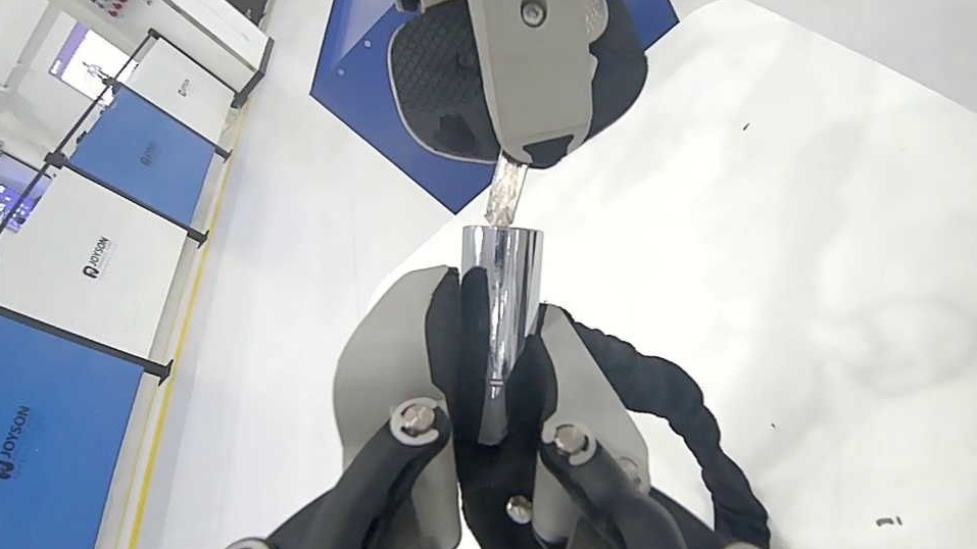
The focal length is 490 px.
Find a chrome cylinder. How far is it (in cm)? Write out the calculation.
Pixel: (507, 254)
Edges: (494, 443), (502, 227)
Size in pixels = √((502 − 494)² + (443 − 227)²) = 216 px
Physical size ≈ 4.9 cm
Depth = focal length × physical size ÷ size in pixels = 490 × 4.9 ÷ 216 = 11.1 cm
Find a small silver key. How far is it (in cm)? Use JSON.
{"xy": [507, 184], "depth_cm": 11.5}
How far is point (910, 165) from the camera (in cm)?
32.4
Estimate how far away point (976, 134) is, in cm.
30.3
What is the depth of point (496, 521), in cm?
10.8
